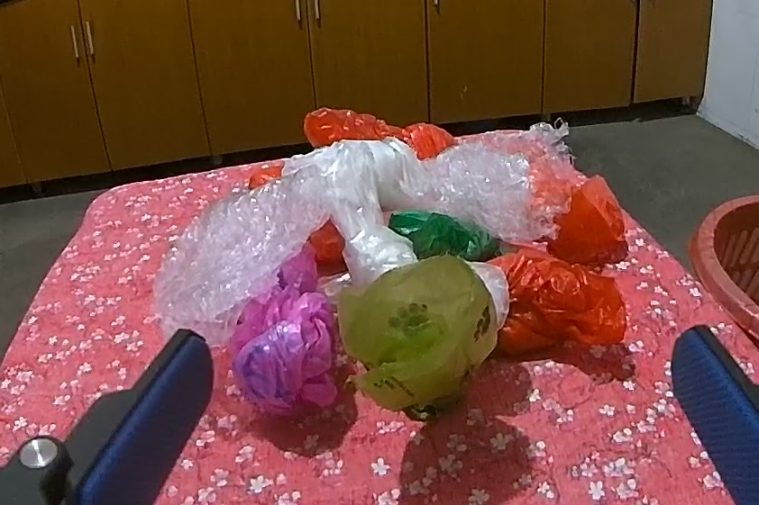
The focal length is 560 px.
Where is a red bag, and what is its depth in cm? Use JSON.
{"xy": [562, 302], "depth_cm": 32.1}
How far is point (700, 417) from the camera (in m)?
0.10
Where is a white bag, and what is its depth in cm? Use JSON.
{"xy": [373, 216], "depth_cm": 36.0}
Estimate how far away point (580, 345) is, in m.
0.35
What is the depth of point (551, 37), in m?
1.88
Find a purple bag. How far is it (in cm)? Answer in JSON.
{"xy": [283, 351], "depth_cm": 26.5}
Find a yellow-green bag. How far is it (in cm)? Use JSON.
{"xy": [418, 329], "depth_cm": 22.9}
